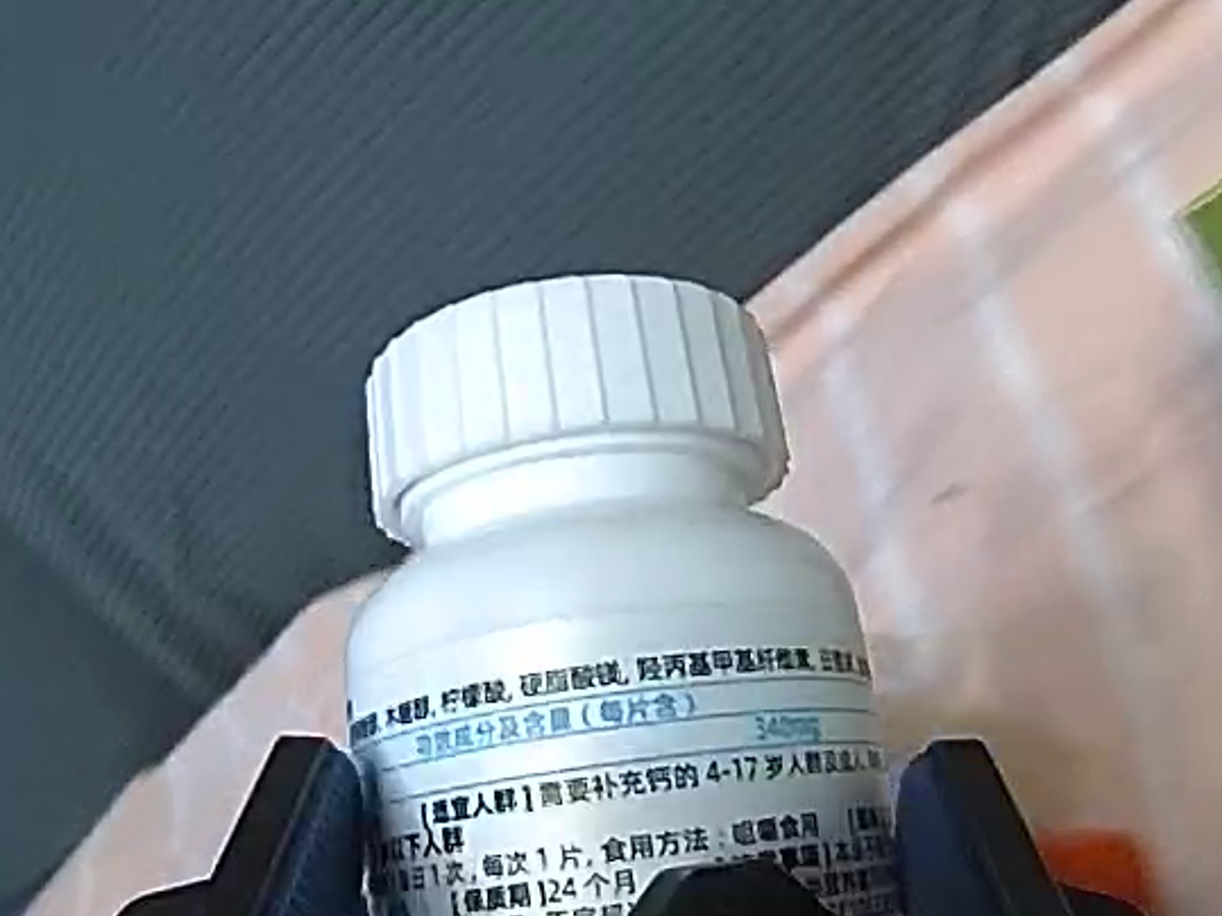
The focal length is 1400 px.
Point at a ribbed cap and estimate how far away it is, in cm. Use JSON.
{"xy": [567, 359], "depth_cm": 12.3}
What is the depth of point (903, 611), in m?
0.36
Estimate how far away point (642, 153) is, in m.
0.43
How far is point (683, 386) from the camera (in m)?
0.12
